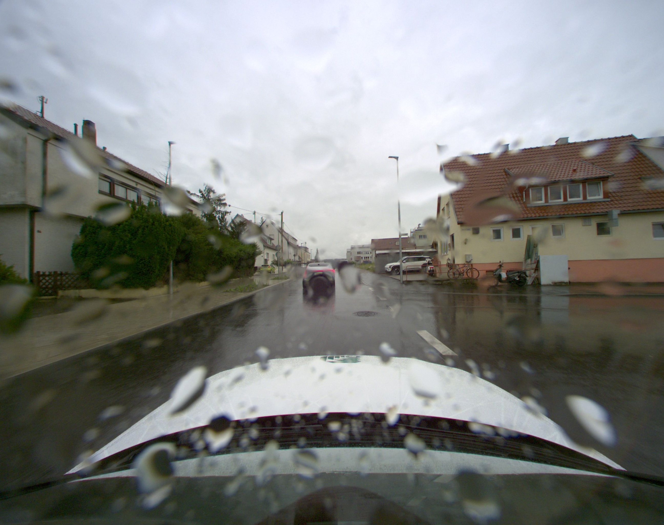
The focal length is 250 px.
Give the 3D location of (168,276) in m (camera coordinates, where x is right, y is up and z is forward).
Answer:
(-8.84, -0.80, 13.07)

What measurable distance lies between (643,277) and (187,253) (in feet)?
82.8

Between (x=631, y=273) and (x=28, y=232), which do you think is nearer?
(x=28, y=232)

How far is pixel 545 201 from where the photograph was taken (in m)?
15.3

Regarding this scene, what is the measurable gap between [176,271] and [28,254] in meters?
5.23

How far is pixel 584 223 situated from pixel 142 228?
76.0ft

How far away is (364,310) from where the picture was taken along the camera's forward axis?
764 centimetres

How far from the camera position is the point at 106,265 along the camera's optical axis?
1067 cm

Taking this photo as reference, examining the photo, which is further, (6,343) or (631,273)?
(631,273)

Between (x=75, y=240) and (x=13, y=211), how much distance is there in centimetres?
213

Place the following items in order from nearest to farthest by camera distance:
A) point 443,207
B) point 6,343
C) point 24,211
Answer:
point 6,343, point 24,211, point 443,207

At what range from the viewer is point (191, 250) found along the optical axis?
1388 centimetres

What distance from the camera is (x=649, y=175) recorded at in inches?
579

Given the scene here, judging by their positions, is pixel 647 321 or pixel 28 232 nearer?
pixel 28 232

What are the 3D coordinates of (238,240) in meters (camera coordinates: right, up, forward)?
(-9.07, 1.83, 22.95)

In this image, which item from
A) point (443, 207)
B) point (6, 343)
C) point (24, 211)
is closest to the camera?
point (6, 343)

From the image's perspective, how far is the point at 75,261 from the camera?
1180 cm

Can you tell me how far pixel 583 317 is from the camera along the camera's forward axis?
1412cm

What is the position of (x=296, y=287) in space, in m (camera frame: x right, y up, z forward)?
(-2.30, -1.46, 14.12)

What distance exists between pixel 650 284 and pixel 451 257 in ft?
32.9

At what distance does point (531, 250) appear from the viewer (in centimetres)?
1388

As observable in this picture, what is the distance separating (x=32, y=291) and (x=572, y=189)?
2509 centimetres

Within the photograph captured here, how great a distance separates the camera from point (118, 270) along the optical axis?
10735 millimetres
